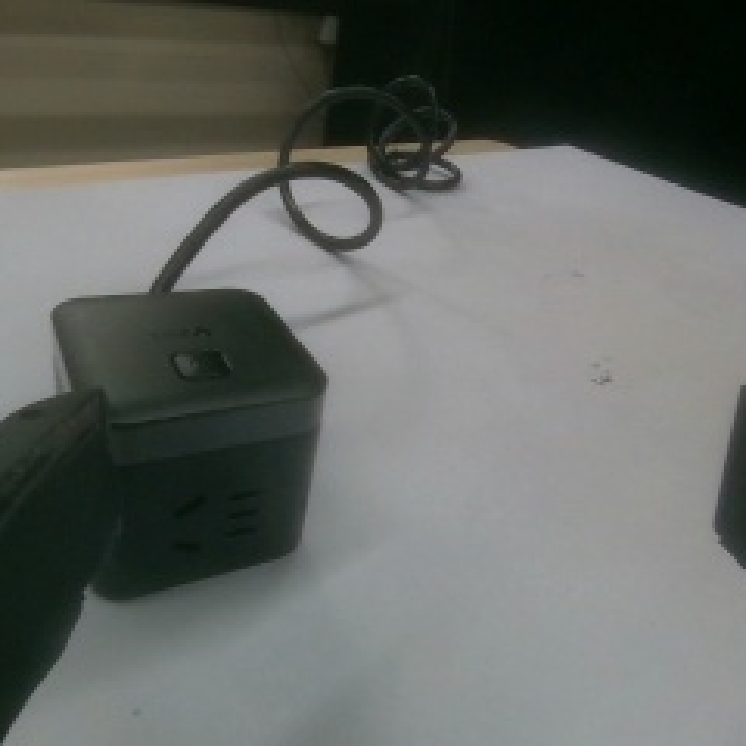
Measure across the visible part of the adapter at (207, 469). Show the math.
Actual span ~ 7.7 cm
Opposite edges: (179, 295), (224, 571)
Span in pixels = sqrt((224 - 179)**2 + (571 - 295)**2) = 280 px
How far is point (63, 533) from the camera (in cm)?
7.8
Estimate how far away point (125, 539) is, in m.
0.162
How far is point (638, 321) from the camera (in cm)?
37.7
